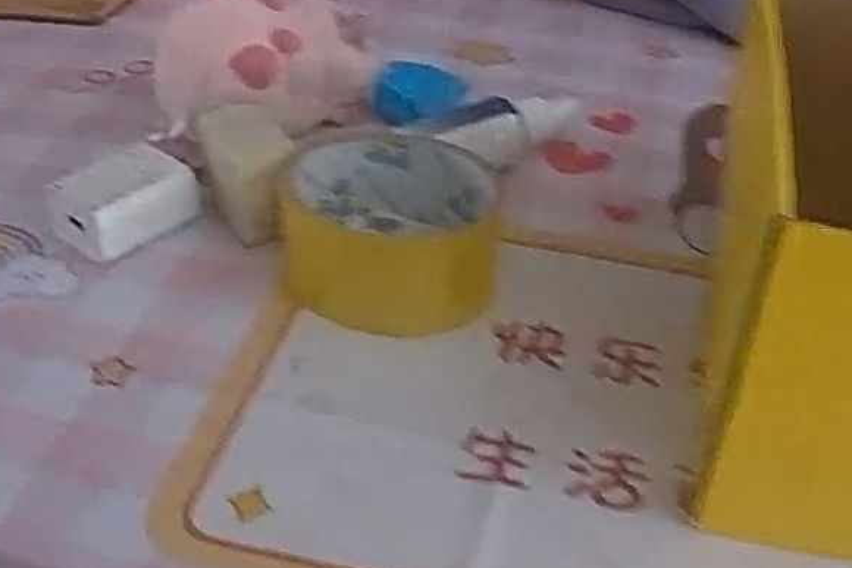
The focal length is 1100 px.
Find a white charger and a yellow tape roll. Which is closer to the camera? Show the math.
White charger: pixel (122, 198), depth: about 44.0 cm
Yellow tape roll: pixel (390, 253), depth: about 39.7 cm
Comparison: 39.7 < 44.0
Answer: yellow tape roll
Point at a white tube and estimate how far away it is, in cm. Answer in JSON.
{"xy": [517, 121], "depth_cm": 49.8}
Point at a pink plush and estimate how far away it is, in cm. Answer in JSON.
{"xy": [247, 56], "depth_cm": 46.8}
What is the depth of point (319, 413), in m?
0.38
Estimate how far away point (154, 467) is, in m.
0.36
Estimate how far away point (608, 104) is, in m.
0.57
